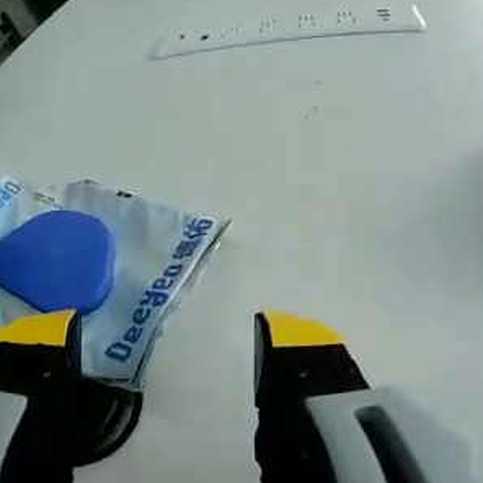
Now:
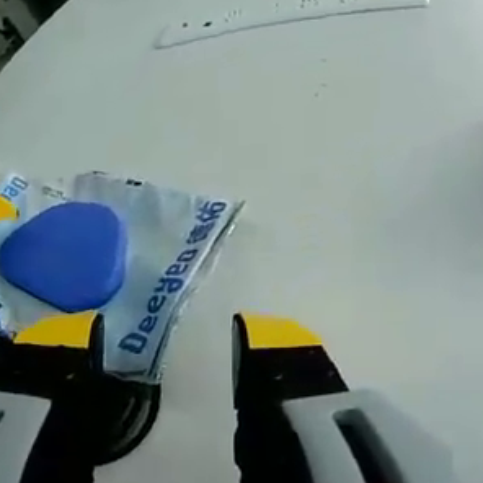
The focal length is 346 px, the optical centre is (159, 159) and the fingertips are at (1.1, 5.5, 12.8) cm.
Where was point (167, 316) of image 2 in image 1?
[152, 328]
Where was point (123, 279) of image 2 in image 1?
[110, 290]
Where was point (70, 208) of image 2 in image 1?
[62, 215]
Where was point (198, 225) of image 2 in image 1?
[184, 241]
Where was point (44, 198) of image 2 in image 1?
[36, 204]
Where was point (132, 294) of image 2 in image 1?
[119, 304]
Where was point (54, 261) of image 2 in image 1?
[44, 268]
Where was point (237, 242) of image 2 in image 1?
[222, 259]
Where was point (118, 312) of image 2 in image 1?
[104, 320]
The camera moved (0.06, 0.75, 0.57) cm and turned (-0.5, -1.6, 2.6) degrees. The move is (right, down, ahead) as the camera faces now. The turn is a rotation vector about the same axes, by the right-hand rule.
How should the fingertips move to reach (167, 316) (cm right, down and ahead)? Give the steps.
Same point in image 1: (152, 328)
Lens distortion: too large to triangulate
Estimated depth ≈ 12.4 cm
Right of the camera ≈ 0.3 cm
Down from the camera ≈ 6.1 cm
Offset = (right, down, depth) - fingertips = (0.3, 6.1, 12.4) - (1.1, 5.5, 12.8) = (-0.8, 0.6, -0.4) cm
Would closing now pinch that exact spot? yes
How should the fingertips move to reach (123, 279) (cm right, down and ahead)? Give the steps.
Same point in image 1: (110, 290)
Lens distortion: small
Corrected for the turn = (110, 290) rotated by (0.5, 1.6, -2.6) degrees = (126, 288)
Parallax in y = 288 - 279 = 9 px, too small to triangulate
Estimated depth ≈ 16.7 cm
Right of the camera ≈ -1.8 cm
Down from the camera ≈ 6.1 cm
Offset = (right, down, depth) - fingertips = (-1.8, 6.1, 16.7) - (1.1, 5.5, 12.8) = (-2.9, 0.6, 3.9) cm
Would closing now pinch that exact spot? no
